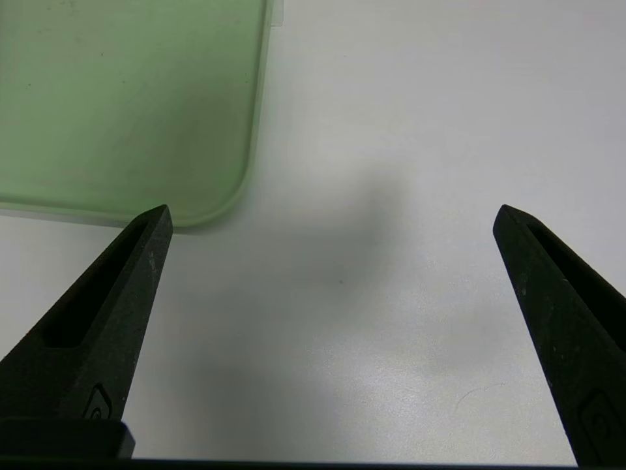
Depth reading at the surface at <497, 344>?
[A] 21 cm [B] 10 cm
A
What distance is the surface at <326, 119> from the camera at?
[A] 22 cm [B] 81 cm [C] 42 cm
A
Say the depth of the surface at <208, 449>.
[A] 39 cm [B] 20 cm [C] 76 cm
B
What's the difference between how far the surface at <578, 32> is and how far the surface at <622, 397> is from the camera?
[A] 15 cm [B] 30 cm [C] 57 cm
A
